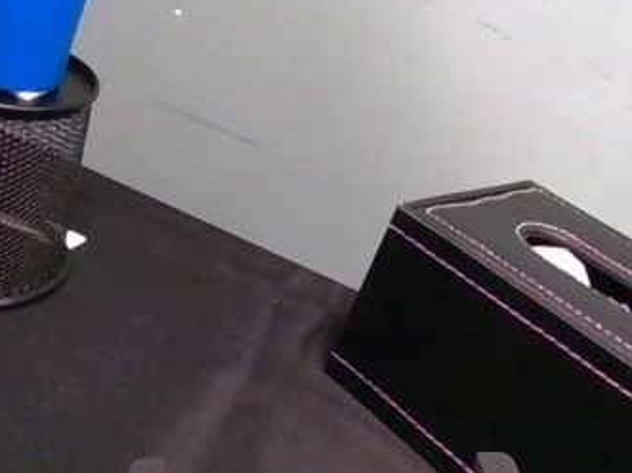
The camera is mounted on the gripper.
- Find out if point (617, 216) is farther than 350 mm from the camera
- Yes.
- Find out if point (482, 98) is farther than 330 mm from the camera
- Yes.
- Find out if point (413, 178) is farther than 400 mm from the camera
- Yes.
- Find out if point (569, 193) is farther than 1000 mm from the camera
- No.
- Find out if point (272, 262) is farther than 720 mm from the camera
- No.
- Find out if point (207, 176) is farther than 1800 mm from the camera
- No.
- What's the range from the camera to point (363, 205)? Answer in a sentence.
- The depth of point (363, 205) is 709 mm.
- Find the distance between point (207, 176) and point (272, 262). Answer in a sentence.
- Point (207, 176) and point (272, 262) sit about 325 mm from each other.
